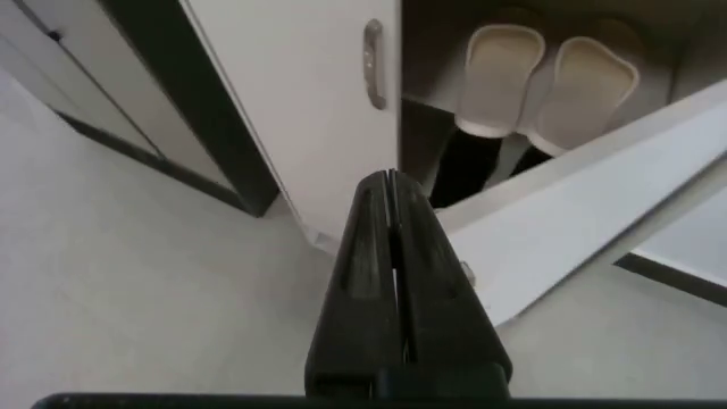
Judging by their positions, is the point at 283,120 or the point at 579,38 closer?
the point at 579,38

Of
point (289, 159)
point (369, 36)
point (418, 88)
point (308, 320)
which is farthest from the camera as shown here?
point (308, 320)

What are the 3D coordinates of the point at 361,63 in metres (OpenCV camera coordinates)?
(0.001, -0.151, 0.401)

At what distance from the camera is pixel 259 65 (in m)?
0.51

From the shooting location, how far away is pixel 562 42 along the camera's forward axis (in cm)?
46.6

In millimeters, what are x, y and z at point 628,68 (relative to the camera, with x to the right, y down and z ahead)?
(305, -153, 420)

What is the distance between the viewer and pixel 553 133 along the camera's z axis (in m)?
0.41

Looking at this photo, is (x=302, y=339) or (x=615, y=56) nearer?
(x=615, y=56)

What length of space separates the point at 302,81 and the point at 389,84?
139mm

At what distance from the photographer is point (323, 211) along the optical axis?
867 millimetres

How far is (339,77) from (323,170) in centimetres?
26.1

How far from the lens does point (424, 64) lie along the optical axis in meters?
0.53

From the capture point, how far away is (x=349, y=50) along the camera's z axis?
39.7cm

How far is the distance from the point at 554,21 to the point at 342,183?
0.41 metres

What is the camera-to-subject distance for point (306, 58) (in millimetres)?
447

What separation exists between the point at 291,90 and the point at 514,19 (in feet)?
1.04

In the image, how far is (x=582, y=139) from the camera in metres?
0.40
